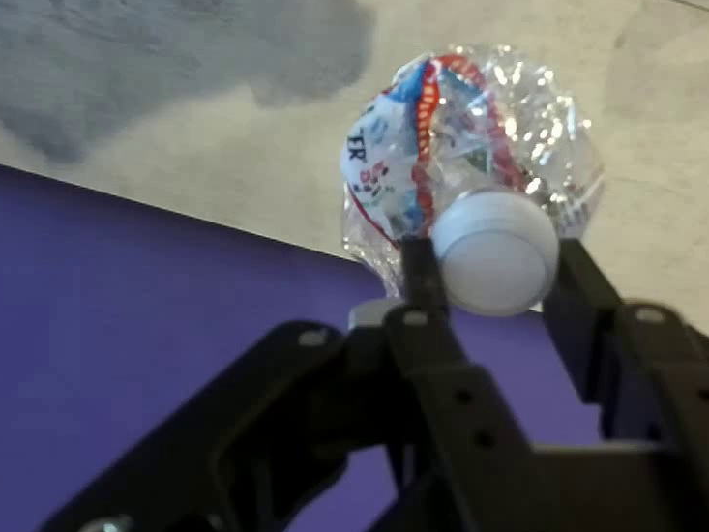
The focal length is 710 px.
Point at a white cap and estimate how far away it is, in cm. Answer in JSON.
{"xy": [494, 234], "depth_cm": 15.8}
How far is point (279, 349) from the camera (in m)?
0.116
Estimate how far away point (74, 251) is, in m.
0.462
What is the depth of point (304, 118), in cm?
42.1
